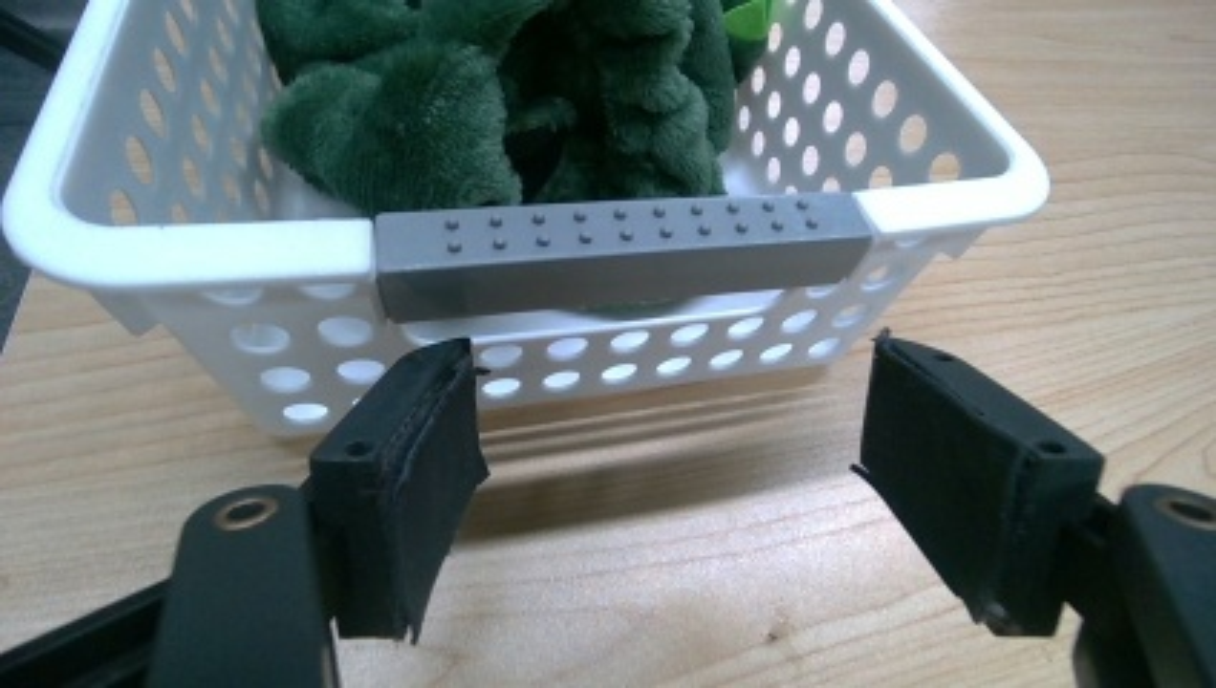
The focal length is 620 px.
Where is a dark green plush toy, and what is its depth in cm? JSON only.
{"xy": [457, 104], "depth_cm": 12.4}
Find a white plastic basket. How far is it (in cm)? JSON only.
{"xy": [242, 270], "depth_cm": 8.5}
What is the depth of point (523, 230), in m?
0.093
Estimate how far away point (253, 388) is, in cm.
12.1
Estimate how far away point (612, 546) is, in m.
0.144
